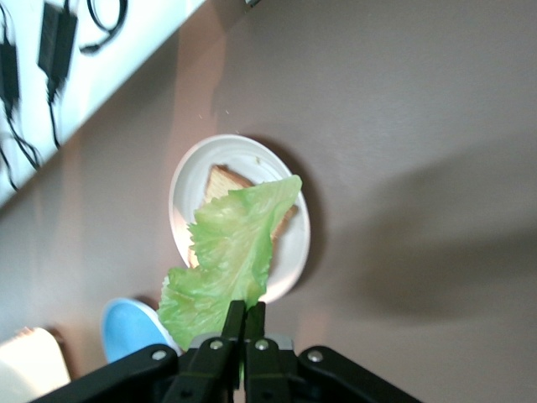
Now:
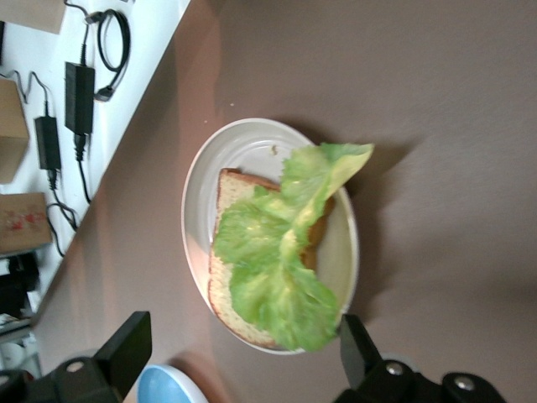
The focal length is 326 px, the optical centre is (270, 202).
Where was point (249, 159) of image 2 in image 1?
[237, 161]
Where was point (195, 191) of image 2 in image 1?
[186, 175]
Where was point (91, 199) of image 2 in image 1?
[60, 144]
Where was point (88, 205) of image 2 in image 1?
[56, 149]
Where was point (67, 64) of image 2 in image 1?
[46, 4]
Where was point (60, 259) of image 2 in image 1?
[12, 190]
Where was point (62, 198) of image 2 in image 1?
[19, 132]
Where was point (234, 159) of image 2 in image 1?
[224, 157]
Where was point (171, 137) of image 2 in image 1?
[163, 117]
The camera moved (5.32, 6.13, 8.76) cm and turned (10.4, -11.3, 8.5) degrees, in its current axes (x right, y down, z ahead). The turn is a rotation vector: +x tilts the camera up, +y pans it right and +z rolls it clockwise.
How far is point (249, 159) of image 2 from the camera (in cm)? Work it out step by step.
In image 1: (237, 161)
Lens distortion: small
With the camera's turn undone = (237, 161) rotated by (-10.4, 11.3, -8.5) degrees = (300, 221)
Disparity in y = 221 - 159 = 62 px
Pixels from centre = 221 - 202 = 19 px
Depth = (focal length * move down - pixels from centre * move ahead) / disparity = (326 * 6.13 - 19 * 8.76) / 62 = (1998.38 - 166.44) / 62 = 1831.94 / 62 = 29.5 cm
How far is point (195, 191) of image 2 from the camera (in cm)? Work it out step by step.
In image 1: (186, 175)
Lens distortion: small
With the camera's turn undone = (186, 175) rotated by (-10.4, 11.3, -8.5) degrees = (253, 242)
Disparity in x = 253 - 195 = 58 px
Pixels from centre = 253 - 270 = -17 px
Depth = (focal length * move right - pixels from centre * move ahead) / disparity = (326 * 5.32 - (-17) * 8.76) / 58 = (1734.32 - (-148.92)) / 58 = 1883.24 / 58 = 32.5 cm
